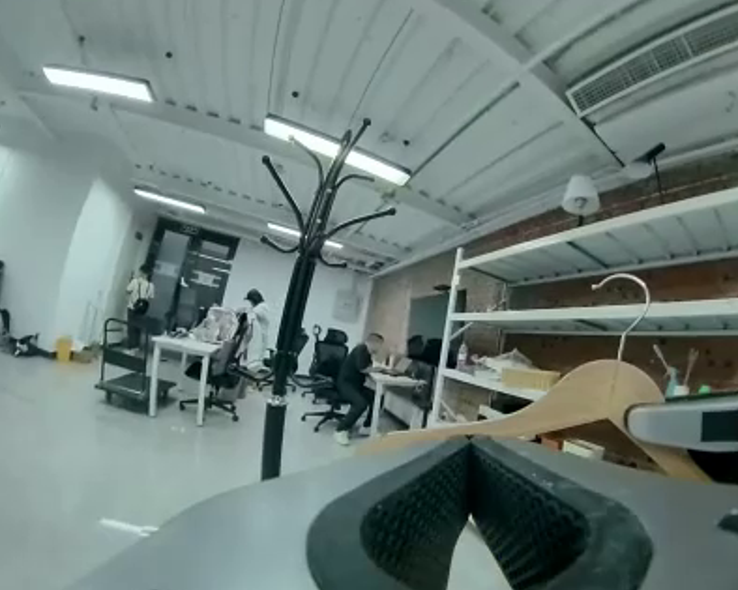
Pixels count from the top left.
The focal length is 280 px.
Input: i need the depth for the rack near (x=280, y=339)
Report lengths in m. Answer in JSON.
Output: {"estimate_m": 0.717}
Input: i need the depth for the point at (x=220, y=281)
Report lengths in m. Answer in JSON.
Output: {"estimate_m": 5.688}
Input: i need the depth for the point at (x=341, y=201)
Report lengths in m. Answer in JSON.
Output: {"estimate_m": 3.986}
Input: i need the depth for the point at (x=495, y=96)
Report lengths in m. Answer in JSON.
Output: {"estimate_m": 1.458}
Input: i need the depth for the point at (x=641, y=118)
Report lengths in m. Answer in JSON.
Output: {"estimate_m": 0.937}
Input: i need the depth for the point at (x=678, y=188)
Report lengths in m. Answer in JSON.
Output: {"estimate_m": 1.008}
